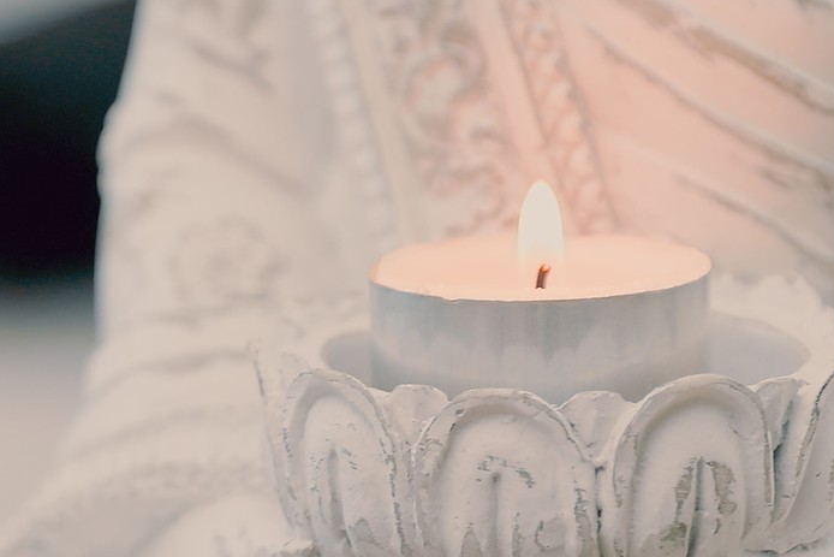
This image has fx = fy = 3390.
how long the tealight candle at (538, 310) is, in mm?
Around 38mm.
